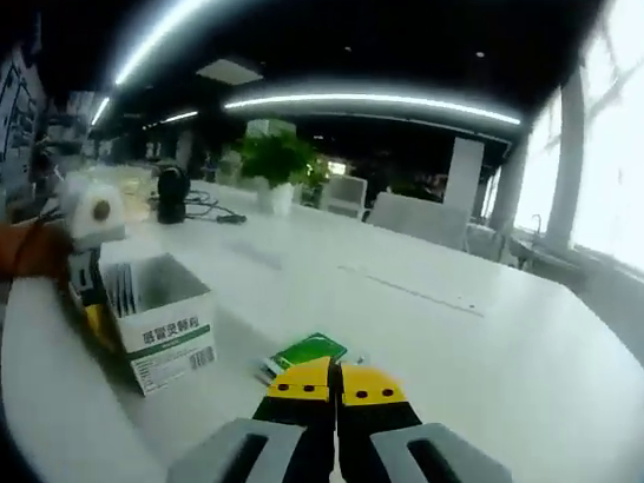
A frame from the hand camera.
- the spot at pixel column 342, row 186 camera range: 2828 millimetres
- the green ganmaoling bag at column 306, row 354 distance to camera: 207 millimetres
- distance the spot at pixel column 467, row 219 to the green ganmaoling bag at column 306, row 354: 1073 millimetres
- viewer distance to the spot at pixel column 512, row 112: 2604 millimetres
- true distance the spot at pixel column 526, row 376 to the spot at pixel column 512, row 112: 4165 millimetres
